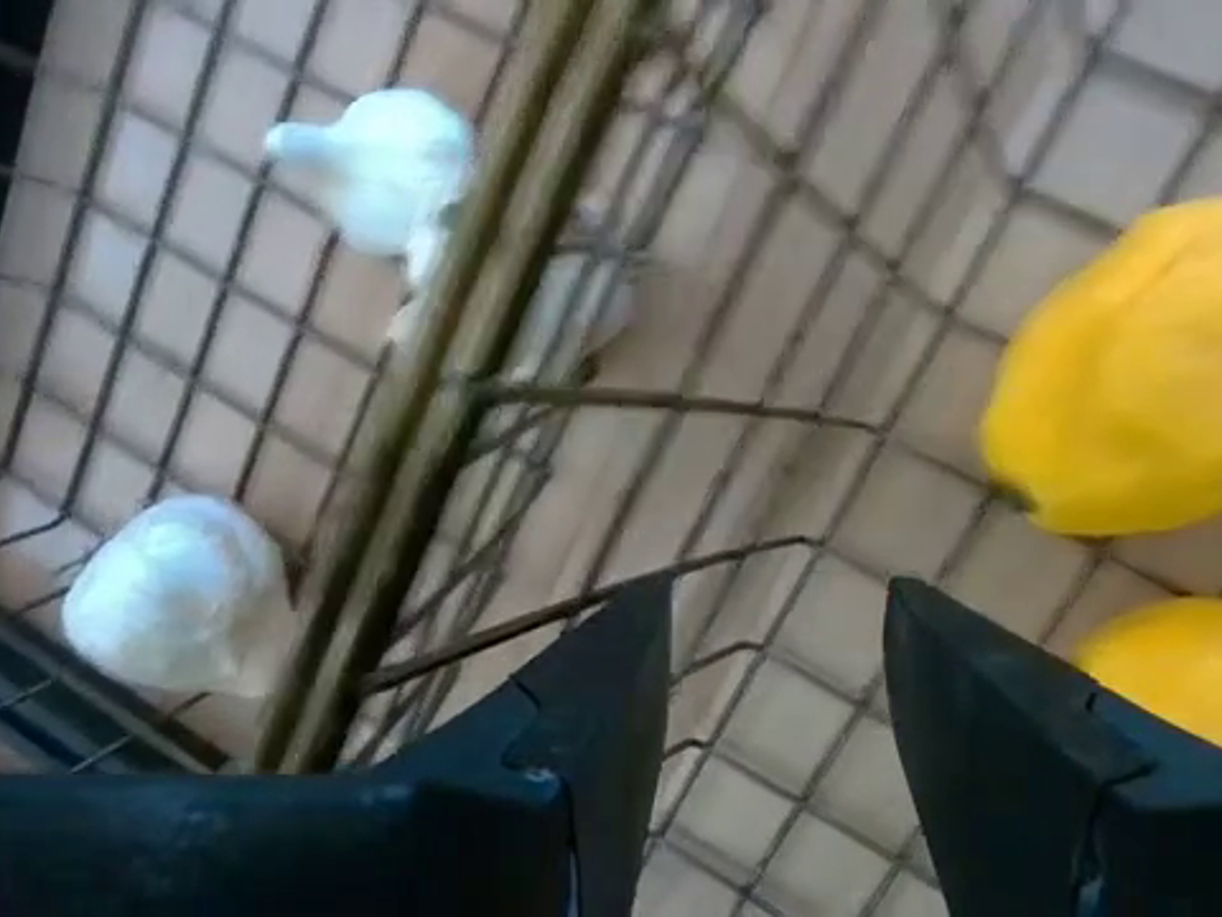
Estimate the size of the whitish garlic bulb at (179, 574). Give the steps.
Real size ≈ 4.7 cm
Edge pixels: (175, 688), (183, 498)
Size in the image = √((183 − 175)² + (688 − 498)²) = 190 px
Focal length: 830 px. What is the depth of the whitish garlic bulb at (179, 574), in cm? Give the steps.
Distance from the camera = focal length × real size / size in the image = 830 × 4.7 / 190 = 20.5 cm
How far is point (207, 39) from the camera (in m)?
0.213
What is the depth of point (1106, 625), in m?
0.177
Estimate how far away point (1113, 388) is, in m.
0.125
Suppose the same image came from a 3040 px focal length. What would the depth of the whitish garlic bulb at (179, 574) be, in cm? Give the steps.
Distance from the camera = focal length × real size / size in the image = 3040 × 4.7 / 190 = 75.2 cm
